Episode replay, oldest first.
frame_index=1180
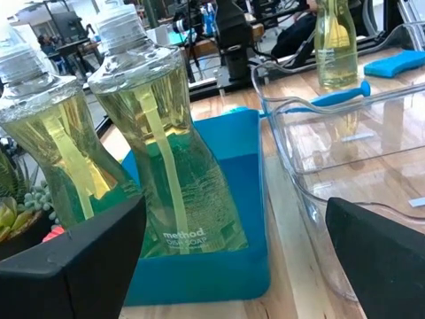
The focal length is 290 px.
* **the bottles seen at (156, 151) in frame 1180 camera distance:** 19.6 centimeters
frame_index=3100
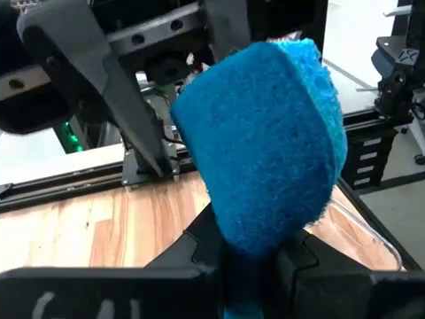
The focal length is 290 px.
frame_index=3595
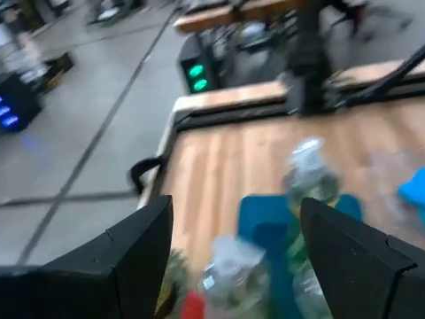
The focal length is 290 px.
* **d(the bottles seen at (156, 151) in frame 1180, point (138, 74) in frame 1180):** 5.3 centimeters
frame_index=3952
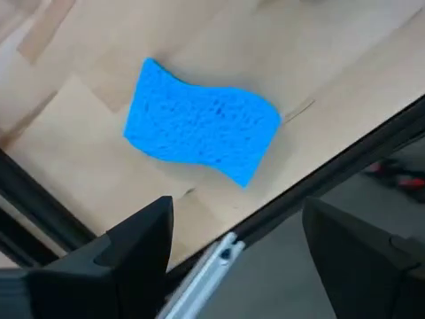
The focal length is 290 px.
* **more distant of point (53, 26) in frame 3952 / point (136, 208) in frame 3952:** point (136, 208) in frame 3952
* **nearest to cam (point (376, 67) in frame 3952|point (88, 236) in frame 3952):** point (376, 67) in frame 3952
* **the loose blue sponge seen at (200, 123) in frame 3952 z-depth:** 21.8 centimeters
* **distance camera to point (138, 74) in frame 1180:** 16.8 centimeters
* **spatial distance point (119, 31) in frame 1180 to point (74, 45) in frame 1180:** 579.9 centimeters
